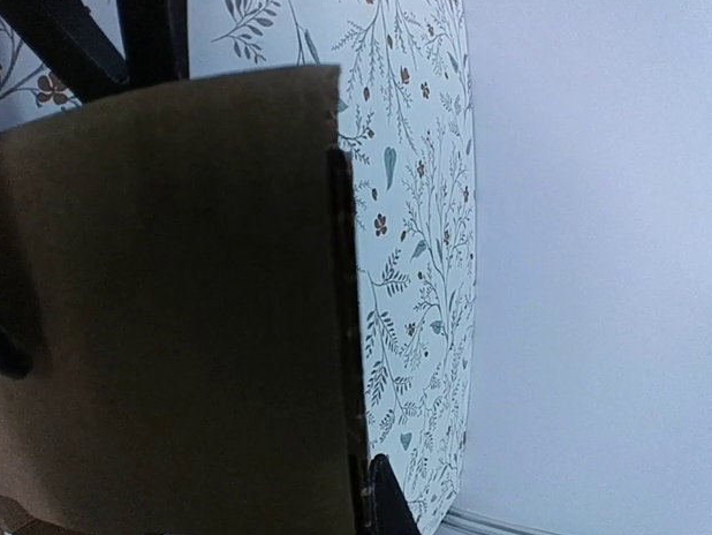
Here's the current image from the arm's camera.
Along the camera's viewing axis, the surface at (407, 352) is 34 centimetres out.
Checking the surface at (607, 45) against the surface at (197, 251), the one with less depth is the surface at (197, 251).
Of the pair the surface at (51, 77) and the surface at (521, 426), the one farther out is the surface at (521, 426).
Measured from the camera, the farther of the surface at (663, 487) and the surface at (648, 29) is the surface at (663, 487).
